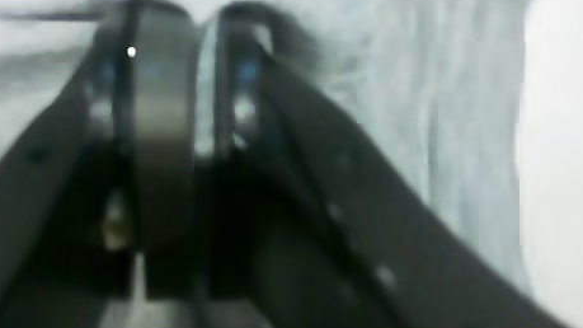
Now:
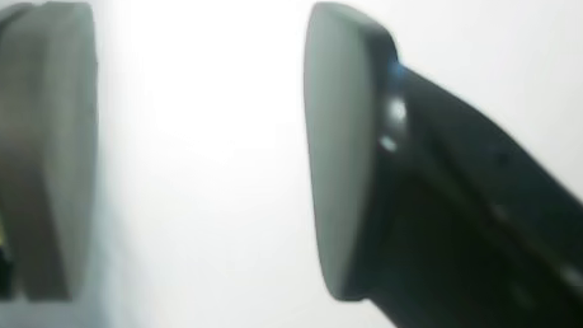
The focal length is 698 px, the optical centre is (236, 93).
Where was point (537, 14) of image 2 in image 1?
out of view
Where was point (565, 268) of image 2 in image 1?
on the gripper
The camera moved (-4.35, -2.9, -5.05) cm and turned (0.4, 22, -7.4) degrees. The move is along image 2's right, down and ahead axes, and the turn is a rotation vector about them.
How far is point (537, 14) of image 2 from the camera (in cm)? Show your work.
Same point in image 1: out of view, so can't triangulate
Depth by eye ≈ 30.9 cm
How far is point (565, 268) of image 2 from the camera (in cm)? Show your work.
Same point in image 1: it moves with the camera, so can't triangulate
Depth by eye ≈ 6.1 cm
